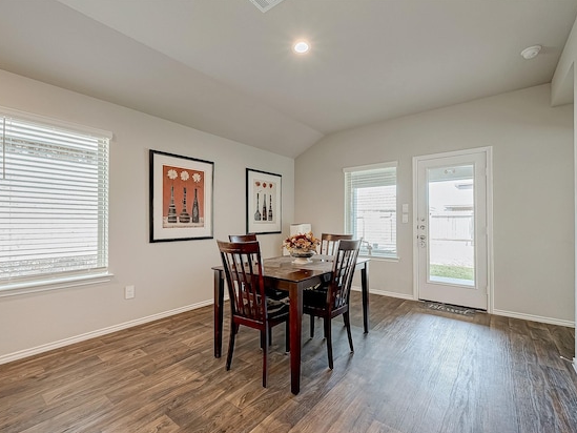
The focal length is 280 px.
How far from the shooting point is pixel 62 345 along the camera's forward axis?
2.59m

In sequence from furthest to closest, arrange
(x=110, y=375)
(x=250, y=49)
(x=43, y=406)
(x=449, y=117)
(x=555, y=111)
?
(x=449, y=117), (x=555, y=111), (x=250, y=49), (x=110, y=375), (x=43, y=406)

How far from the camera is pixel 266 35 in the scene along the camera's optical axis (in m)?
2.33

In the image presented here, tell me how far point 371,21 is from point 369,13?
10 cm

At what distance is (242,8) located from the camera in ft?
6.66

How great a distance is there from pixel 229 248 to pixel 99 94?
2168mm

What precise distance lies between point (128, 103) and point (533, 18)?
3681 millimetres

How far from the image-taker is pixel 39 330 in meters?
2.47

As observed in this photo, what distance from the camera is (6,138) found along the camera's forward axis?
2343mm

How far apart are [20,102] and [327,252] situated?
3.28 metres

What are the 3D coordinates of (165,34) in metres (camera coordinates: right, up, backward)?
(-0.98, 1.45, -2.27)

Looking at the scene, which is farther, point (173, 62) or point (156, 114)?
point (156, 114)

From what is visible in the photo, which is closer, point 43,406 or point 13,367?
point 43,406

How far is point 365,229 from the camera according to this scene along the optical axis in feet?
15.2

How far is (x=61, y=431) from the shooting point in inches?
61.4

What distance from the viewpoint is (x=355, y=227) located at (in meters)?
4.75

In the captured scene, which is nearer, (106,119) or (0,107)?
(0,107)

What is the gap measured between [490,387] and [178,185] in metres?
3.57

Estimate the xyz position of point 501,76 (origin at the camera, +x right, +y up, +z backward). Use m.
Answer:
(2.27, 1.49, -3.05)

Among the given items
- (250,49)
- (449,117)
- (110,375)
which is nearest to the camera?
(110,375)

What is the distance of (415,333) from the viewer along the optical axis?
2896 millimetres

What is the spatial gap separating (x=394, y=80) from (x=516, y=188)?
194 cm

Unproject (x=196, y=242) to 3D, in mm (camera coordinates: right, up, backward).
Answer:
(-1236, -347, -3783)
